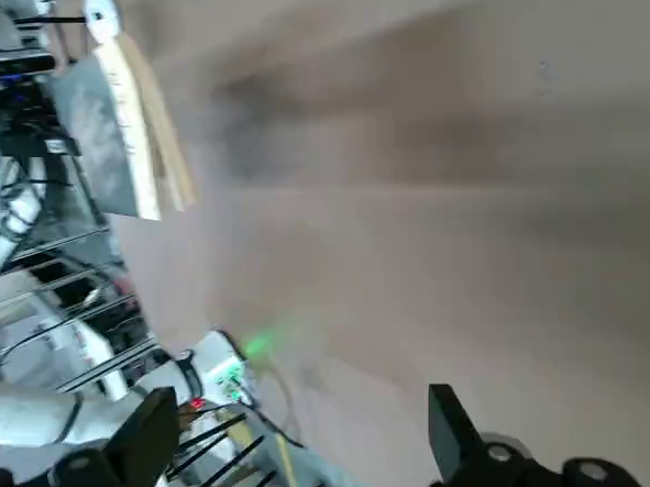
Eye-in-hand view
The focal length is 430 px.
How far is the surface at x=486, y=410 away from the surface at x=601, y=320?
roughly 226 millimetres
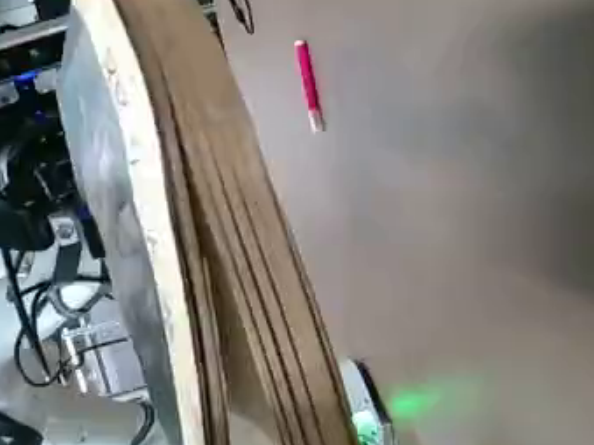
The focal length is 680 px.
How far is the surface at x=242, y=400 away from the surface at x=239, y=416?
roughly 10 millimetres
